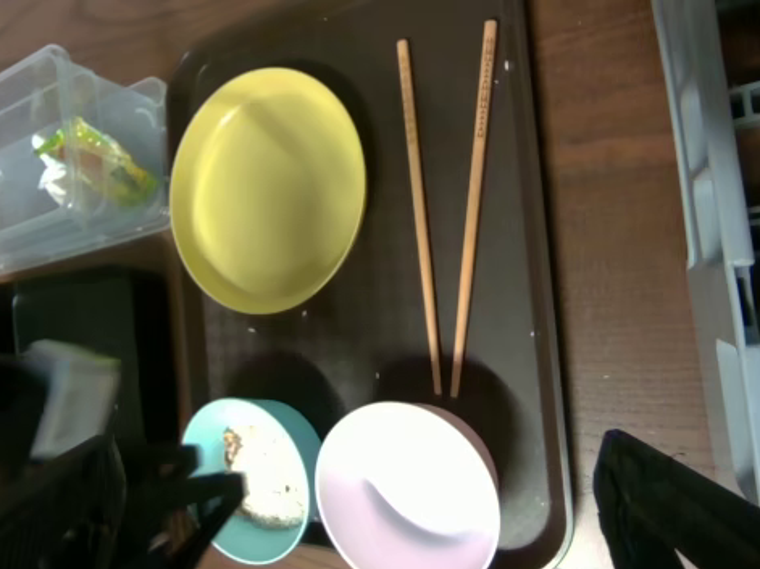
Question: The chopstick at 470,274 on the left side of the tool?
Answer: no

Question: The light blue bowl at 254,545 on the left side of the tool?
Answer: yes

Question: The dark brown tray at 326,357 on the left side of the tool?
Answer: yes

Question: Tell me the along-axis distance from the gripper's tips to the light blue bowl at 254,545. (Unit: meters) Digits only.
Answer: 0.206

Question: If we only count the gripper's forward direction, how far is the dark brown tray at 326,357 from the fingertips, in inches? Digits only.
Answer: 10.3

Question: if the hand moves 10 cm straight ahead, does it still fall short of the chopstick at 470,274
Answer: yes

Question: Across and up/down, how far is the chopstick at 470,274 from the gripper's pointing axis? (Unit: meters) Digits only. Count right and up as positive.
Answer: 0.076, -0.060

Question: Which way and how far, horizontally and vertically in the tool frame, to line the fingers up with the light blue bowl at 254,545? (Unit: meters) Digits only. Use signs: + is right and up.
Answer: -0.073, -0.272

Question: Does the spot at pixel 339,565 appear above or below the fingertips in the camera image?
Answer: below

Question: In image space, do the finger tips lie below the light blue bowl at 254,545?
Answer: no

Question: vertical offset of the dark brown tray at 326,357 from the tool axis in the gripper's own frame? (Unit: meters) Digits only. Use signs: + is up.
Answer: -0.138

